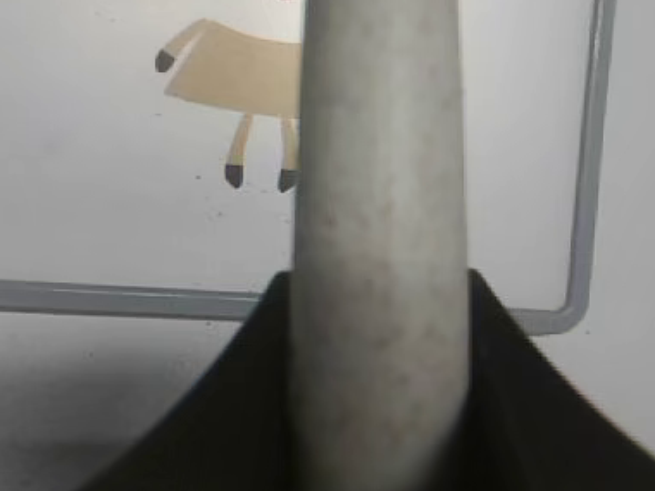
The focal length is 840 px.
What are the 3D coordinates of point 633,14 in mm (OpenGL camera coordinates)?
(100, 76, -267)

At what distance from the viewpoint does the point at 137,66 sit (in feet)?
0.800

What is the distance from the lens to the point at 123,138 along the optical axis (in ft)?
0.804

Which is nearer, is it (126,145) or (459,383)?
(459,383)

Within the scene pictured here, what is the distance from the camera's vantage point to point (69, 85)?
24.2cm

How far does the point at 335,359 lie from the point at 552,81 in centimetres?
19.4

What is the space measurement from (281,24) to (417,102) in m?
0.166

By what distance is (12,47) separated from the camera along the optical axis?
239mm

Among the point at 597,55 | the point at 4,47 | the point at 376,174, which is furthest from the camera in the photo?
the point at 597,55

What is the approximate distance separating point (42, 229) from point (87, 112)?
3.5 cm

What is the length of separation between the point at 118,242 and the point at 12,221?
0.093ft

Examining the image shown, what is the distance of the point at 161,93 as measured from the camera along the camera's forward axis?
24.5cm

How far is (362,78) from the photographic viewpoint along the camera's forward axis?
0.091m

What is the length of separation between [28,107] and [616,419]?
20.5 cm

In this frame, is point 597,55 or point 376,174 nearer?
point 376,174

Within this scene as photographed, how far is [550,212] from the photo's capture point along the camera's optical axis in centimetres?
26.5

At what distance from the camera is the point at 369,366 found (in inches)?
3.56

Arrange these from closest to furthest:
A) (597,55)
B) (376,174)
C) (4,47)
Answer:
(376,174), (4,47), (597,55)

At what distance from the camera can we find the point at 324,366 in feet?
0.303

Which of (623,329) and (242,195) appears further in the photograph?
(623,329)

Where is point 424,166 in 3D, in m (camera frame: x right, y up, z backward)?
(0.011, 0.009, -0.092)

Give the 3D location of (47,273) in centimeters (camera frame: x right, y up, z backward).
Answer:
(-7.8, -0.7, -24.6)
